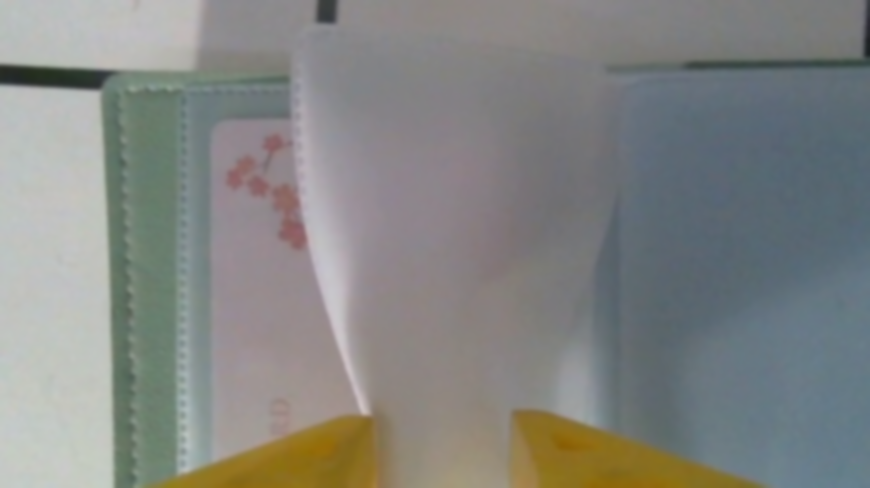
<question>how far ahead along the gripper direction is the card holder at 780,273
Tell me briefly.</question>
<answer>Something like 2.5 centimeters.</answer>
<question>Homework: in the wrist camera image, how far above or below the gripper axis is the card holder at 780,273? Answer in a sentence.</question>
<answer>The card holder at 780,273 is 1.5 centimeters up.</answer>
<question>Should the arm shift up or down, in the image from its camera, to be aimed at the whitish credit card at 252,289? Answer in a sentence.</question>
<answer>It's up.</answer>
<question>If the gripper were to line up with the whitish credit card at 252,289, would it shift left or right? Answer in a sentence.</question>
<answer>For the whitish credit card at 252,289, it's left.</answer>
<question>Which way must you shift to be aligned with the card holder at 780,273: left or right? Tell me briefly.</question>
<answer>Going by the photo, right.</answer>
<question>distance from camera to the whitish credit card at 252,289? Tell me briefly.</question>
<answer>About 11.1 centimeters from the camera.</answer>
